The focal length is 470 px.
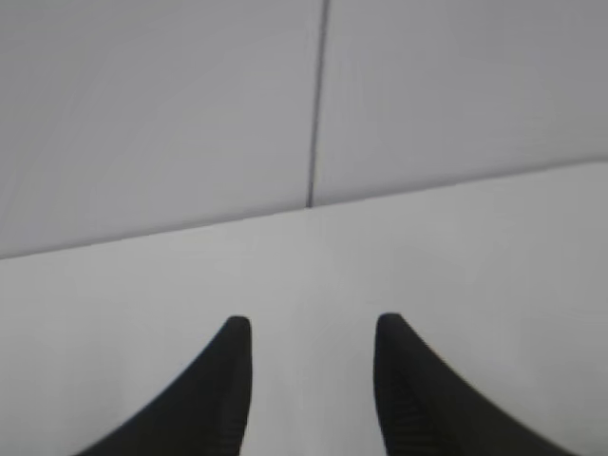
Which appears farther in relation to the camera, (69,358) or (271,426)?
(69,358)

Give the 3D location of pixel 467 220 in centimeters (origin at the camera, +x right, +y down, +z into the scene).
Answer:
(14.5, 0.7, 41.5)

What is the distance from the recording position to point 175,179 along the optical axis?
0.399 meters

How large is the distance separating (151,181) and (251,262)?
10.8cm

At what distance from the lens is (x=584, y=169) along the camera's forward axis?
48.1 centimetres

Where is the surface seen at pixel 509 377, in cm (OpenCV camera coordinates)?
(12.3, 9.9, 28.2)

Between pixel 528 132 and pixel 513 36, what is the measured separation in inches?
4.23

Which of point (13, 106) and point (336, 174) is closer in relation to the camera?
point (13, 106)

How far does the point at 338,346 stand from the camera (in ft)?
1.060

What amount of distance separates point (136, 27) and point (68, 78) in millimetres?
60

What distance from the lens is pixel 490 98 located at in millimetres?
409

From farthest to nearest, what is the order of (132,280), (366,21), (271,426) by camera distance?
(132,280)
(366,21)
(271,426)

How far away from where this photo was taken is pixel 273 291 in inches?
14.44

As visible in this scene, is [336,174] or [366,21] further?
[336,174]

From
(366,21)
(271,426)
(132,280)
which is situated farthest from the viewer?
(132,280)

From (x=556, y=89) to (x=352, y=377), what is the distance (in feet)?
1.039

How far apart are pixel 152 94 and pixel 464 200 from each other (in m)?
0.288

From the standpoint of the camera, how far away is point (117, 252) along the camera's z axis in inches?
17.06

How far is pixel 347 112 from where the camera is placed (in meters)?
0.389

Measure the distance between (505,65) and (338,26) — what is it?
153mm

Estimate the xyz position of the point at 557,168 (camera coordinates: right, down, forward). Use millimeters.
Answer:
(259, -45, 483)

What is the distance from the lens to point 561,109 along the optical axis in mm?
442

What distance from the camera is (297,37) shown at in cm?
33.9
